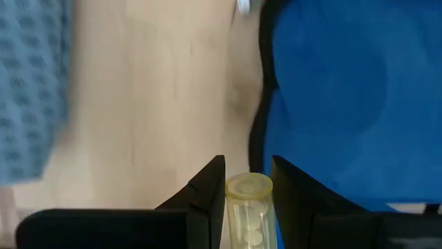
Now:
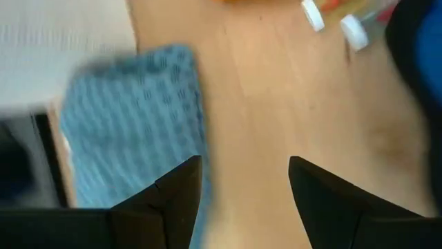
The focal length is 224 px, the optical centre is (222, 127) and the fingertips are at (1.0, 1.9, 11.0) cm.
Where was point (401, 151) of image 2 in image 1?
[243, 107]
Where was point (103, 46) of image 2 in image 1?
out of view
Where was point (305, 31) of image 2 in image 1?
out of view
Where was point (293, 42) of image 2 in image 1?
out of view
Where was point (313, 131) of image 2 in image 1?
[187, 73]
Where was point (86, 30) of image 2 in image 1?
out of view
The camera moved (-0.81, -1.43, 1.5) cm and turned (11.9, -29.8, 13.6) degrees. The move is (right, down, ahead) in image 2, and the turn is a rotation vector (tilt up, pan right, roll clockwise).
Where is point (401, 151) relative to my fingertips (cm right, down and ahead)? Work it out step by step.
Match in image 1: (243, 107)
Lens distortion: small, but there's too little parallax to triangulate reliably
Depth: about 17.9 cm
Right of the camera: about 14.5 cm
Down from the camera: about 2.0 cm
From the fingertips = (right, down, depth) - fingertips = (14.5, 2.0, 17.9) - (1.0, 1.9, 11.0) = (13.5, 0.1, 6.9) cm
Between the fingers? no
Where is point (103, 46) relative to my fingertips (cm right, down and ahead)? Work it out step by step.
Match in image 1: out of view, so can't triangulate
Depth: about 26.1 cm
Right of the camera: about -14.1 cm
Down from the camera: about -9.5 cm
From the fingertips = (right, down, depth) - fingertips = (-14.1, -9.5, 26.1) - (1.0, 1.9, 11.0) = (-15.1, -11.4, 15.1) cm
Between the fingers? no
